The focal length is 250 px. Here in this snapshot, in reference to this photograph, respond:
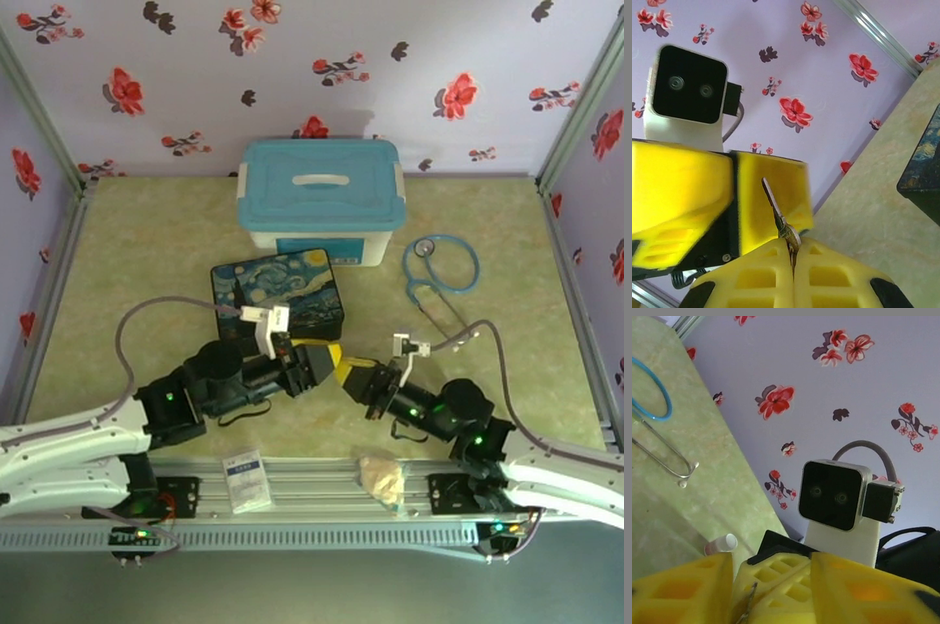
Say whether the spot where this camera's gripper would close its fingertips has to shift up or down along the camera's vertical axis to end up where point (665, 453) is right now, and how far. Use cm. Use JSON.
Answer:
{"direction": "up", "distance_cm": 5.9}

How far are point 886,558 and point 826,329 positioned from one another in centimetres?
59.5

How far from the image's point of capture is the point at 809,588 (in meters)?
0.119

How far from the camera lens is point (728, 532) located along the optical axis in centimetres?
47.1

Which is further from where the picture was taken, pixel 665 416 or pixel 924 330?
pixel 924 330

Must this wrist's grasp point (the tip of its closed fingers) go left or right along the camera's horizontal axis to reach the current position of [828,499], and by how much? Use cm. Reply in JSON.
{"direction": "right", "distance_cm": 3.4}

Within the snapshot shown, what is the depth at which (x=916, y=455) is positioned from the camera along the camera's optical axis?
0.611 metres

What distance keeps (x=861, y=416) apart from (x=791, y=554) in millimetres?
550

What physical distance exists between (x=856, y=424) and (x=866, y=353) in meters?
0.169

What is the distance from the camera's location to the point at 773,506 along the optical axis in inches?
29.25

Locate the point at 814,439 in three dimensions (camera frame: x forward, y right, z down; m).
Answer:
(0.682, 0.075, -0.082)

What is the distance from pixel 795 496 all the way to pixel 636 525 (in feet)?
1.496

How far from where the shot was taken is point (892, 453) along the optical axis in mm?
627

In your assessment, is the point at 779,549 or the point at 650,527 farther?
the point at 650,527

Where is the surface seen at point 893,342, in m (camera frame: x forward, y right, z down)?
(0.592, 0.246, -0.293)

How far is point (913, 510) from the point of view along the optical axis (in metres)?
0.631

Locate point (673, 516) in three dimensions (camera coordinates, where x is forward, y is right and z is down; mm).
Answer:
(383, -177, 73)

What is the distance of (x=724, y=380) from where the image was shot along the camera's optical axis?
0.745m

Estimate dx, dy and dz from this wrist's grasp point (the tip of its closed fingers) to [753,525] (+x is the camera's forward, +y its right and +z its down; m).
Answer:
(0.455, -0.066, 0.092)

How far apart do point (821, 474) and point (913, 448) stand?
1.701ft

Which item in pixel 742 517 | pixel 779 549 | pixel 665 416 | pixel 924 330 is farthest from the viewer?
pixel 924 330

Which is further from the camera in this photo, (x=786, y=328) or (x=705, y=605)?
(x=786, y=328)

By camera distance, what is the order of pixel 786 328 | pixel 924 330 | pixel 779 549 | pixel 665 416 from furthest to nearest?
pixel 786 328, pixel 924 330, pixel 665 416, pixel 779 549

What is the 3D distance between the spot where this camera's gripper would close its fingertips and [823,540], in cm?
10.0

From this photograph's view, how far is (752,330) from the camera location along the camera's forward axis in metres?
0.697

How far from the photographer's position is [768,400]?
70.9 centimetres

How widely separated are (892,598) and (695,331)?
884 mm
